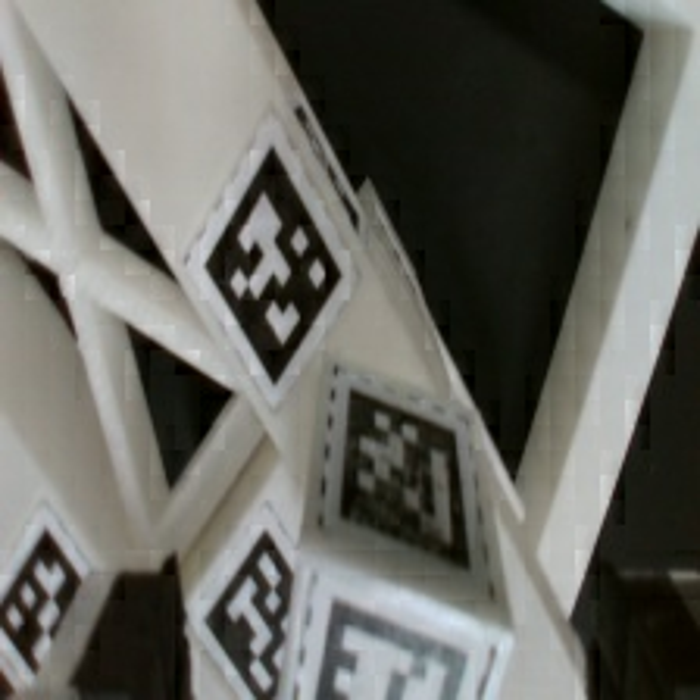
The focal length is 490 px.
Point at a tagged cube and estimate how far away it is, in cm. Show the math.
Location: (398, 592)
Endpoints: (305, 530), (497, 555)
Size in the image = sqrt((497 - 305)^2 + (555 - 530)^2) = 194 px
Physical size: about 2.9 cm
Depth = focal length * physical size / size in the image = 490 * 2.9 / 194 = 7.3 cm
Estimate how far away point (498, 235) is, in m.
0.199
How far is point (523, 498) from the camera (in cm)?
20.9
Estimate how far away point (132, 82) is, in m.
0.098
